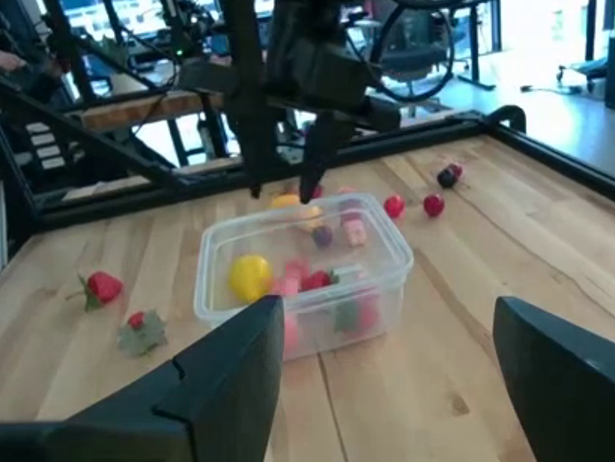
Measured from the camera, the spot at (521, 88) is 371 cm away.
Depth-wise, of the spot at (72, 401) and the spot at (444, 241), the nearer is the spot at (72, 401).
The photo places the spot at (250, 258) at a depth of 48 cm.
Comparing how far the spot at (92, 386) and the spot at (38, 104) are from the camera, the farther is the spot at (38, 104).
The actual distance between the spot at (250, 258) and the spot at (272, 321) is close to 39 cm.
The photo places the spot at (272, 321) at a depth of 9 cm.
